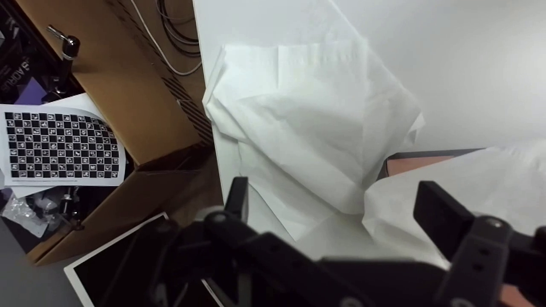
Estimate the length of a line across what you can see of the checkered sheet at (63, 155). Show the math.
True size ≈ 21.0 cm
Edges: (63, 107), (63, 185)
Apparent size = 185 − 107 = 78 px
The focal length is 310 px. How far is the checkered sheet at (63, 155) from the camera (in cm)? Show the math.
Depth = focal length × true size ÷ apparent size = 310 × 21.0 ÷ 78 = 83.5 cm
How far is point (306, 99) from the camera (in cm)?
37.6
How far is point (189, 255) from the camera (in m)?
0.111
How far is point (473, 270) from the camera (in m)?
0.083
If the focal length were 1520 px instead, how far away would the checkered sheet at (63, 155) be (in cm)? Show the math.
Depth = focal length × true size ÷ apparent size = 1520 × 21.0 ÷ 78 = 409.2 cm
